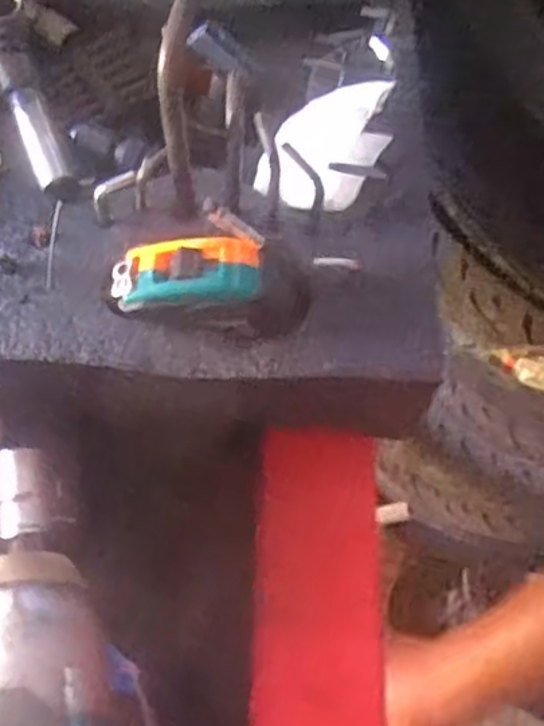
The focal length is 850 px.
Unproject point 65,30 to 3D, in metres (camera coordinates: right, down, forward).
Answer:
(-0.114, -0.184, 0.448)

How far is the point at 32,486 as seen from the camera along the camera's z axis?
14.99 inches

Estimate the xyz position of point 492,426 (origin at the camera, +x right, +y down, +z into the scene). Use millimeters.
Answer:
(195, 54, 800)

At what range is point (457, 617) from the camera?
1184 mm

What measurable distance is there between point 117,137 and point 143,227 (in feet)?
0.225

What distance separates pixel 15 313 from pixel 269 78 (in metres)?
0.198

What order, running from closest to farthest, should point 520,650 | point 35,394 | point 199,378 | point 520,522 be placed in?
point 199,378, point 35,394, point 520,650, point 520,522

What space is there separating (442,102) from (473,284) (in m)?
0.163

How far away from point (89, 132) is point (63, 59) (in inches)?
2.12

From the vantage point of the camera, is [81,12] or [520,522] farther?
[520,522]

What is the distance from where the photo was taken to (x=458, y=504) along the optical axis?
105.1 centimetres

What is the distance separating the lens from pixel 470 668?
568mm

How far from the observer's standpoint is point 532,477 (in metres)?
0.865

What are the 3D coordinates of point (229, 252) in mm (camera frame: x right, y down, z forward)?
(-18, -47, 357)

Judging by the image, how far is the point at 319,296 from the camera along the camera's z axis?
381 mm

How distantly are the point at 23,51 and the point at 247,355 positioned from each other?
8.37 inches

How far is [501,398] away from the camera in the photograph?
2.468 feet

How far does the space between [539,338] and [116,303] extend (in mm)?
366

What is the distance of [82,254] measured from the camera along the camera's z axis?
38.1 centimetres

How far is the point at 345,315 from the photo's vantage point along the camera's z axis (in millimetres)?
382

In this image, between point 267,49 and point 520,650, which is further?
point 520,650

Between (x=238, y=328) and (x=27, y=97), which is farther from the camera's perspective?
(x=27, y=97)

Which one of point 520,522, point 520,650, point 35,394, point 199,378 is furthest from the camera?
point 520,522
